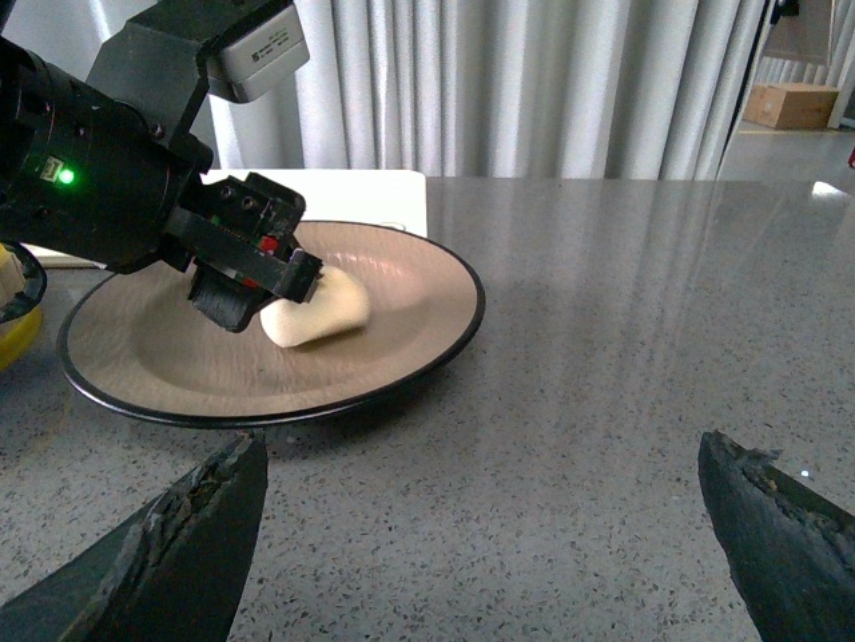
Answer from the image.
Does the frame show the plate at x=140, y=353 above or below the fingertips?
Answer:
The plate at x=140, y=353 appears above the fingertips in the frame.
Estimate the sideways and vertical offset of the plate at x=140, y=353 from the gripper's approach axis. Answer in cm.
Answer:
The in-plane displacement from the gripper axis to the plate at x=140, y=353 amounts to 15.4 cm left and 7.6 cm down.
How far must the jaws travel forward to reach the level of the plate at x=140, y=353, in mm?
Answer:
Approximately 150 mm.
